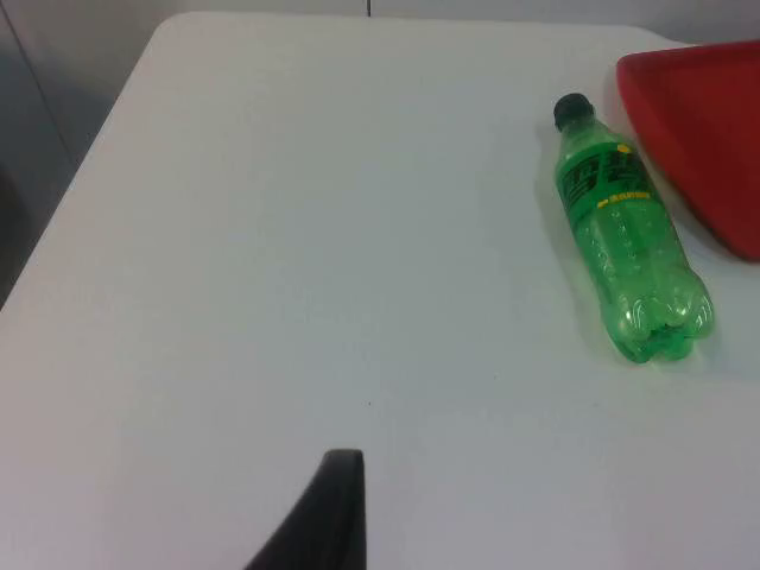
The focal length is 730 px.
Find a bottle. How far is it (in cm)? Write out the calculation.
Position in the image: (656, 303)
Edge pixels: (580, 248), (664, 206)
Apparent size = √((664 - 580)² + (248 - 206)²) = 94 px
Actual size ≈ 6.1 cm
Depth = focal length · actual size / apparent size = 730 · 6.1 / 94 = 47.4 cm
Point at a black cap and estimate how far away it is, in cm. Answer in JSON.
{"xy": [574, 106], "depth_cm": 58.6}
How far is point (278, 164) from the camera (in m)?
0.602
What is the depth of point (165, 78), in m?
0.685
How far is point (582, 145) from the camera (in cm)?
53.7
